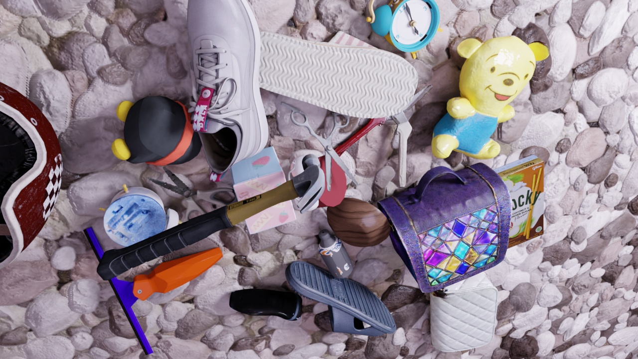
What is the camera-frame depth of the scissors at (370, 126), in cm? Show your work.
Edge pixels: (430, 84), (402, 187)
True size across the line of sight: about 17.9 cm
Size in pixels = sqrt((430 - 402)^2 + (187 - 84)^2) = 107 px
Focal length: about 460 px
Distance = focal length * true size / size in pixels = 460 * 17.9 / 107 = 77.0 cm
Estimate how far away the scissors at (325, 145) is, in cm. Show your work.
Edge pixels: (282, 102), (329, 190)
True size across the line of sight: about 15.5 cm
Size in pixels = sqrt((329 - 282)^2 + (190 - 102)^2) = 100 px
Distance = focal length * true size / size in pixels = 460 * 15.5 / 100 = 71.3 cm
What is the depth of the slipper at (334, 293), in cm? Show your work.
Edge pixels: (302, 261), (375, 335)
True size across the line of sight: about 20.3 cm
Size in pixels = sqrt((375 - 302)^2 + (335 - 261)^2) = 104 px
Distance = focal length * true size / size in pixels = 460 * 20.3 / 104 = 89.8 cm
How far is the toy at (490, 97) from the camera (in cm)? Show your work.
Edge pixels: (509, 36), (473, 158)
True size across the line of sight: about 21.1 cm
Size in pixels = sqrt((509 - 473)^2 + (158 - 36)^2) = 127 px
Distance = focal length * true size / size in pixels = 460 * 21.1 / 127 = 76.4 cm
